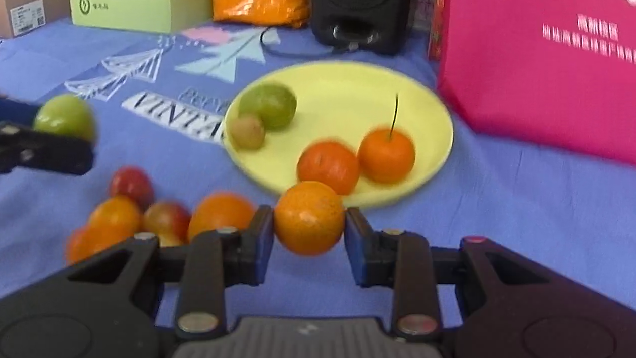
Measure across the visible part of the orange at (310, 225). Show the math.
Actual size ≈ 2.7 cm
Edge pixels: (310, 180), (310, 256)
Size in the image = 256 − 180 = 76 px
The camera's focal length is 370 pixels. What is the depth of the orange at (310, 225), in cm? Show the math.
Distance = focal length × actual size / size in the image = 370 × 2.7 / 76 = 13.1 cm
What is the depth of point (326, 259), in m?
0.206
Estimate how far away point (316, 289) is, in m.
0.187
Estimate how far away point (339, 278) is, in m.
0.194
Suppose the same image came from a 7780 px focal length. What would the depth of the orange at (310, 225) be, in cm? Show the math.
Distance = focal length × actual size / size in the image = 7780 × 2.7 / 76 = 276.4 cm
